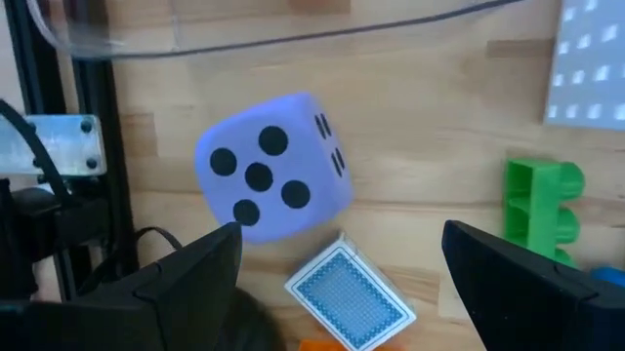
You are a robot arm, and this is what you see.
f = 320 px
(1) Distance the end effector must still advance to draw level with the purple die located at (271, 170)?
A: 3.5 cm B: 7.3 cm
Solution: B
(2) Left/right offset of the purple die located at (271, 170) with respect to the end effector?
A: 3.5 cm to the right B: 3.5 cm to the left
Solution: B
